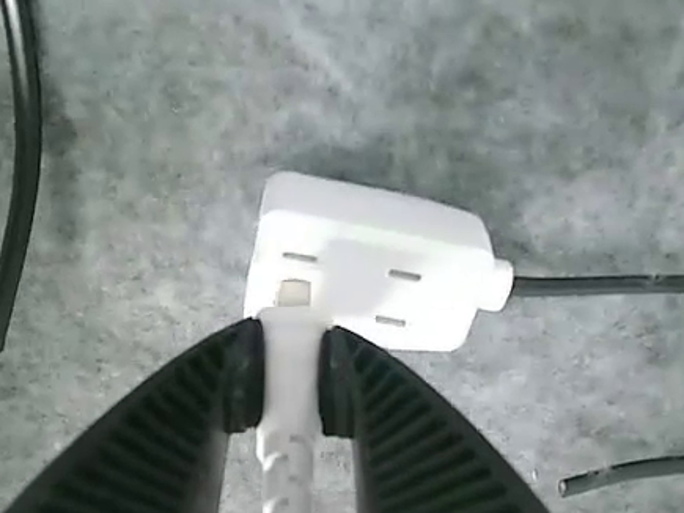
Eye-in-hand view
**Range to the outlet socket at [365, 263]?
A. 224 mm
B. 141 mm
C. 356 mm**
B. 141 mm

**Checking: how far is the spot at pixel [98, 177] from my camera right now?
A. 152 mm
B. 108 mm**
A. 152 mm

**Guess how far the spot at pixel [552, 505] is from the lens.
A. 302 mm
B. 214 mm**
B. 214 mm

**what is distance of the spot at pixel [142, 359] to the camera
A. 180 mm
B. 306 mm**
A. 180 mm

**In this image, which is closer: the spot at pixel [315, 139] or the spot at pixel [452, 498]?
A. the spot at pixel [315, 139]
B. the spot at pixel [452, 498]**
B. the spot at pixel [452, 498]

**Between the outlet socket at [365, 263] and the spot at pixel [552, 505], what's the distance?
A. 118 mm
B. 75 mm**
A. 118 mm

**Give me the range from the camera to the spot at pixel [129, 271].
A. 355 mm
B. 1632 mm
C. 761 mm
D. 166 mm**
D. 166 mm

